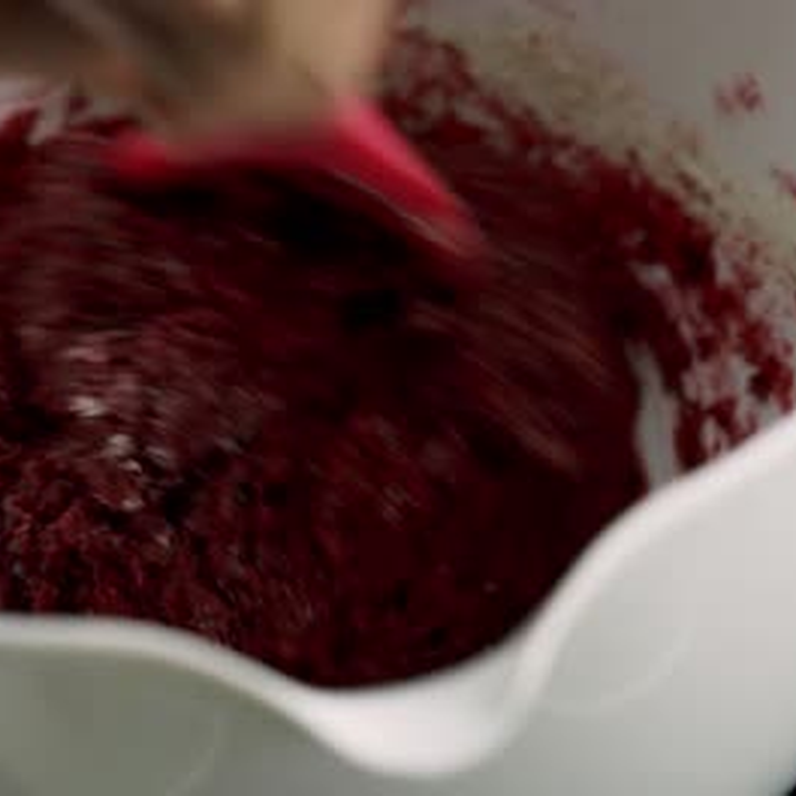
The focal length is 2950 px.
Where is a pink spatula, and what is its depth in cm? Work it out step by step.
Pixel: (342, 164)
Edges: (125, 137), (468, 209)
Apparent size = sqrt((468 - 125)^2 + (209 - 137)^2) = 350 px
Physical size ≈ 6.3 cm
Depth = focal length * physical size / apparent size = 2950 * 6.3 / 350 = 53.1 cm
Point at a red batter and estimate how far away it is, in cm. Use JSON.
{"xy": [233, 399], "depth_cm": 55.3}
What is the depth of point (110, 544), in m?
0.535
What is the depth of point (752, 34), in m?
0.529
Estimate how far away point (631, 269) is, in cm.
57.9
